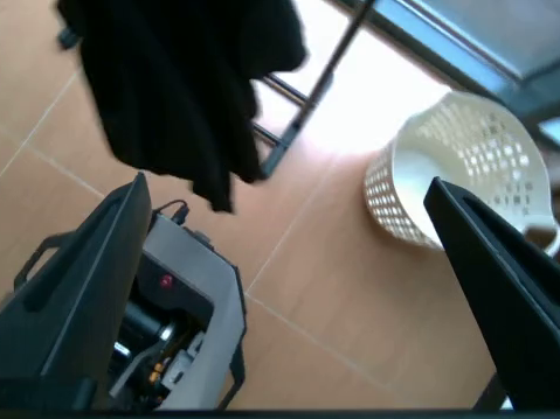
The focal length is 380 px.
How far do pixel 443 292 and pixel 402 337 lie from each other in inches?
7.83

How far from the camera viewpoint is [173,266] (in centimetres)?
88.8

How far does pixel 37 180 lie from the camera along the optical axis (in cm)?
110.7

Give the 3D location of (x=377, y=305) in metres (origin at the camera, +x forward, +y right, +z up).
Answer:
(1.213, 0.305, -0.303)

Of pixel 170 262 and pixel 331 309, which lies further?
pixel 331 309

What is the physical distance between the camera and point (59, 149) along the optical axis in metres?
1.121

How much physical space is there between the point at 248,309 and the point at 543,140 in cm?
112.5

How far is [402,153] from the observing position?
1.225 meters

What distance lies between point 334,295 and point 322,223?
0.755 feet

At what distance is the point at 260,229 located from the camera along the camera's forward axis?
1179 mm

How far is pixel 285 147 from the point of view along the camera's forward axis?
1.170m

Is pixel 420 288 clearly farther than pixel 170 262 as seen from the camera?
Yes

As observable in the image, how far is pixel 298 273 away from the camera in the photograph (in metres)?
1.186

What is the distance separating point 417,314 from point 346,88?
0.764 m

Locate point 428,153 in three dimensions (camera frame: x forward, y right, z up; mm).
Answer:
(1233, 472, 179)

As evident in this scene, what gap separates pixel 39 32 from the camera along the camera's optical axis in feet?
3.723

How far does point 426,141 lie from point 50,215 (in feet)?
3.846

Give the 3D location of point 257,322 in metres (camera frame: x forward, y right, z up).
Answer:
(1.160, -0.069, -0.348)

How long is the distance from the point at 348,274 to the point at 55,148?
98.9cm

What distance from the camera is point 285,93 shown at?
121.1 centimetres

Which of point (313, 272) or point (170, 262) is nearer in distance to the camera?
point (170, 262)
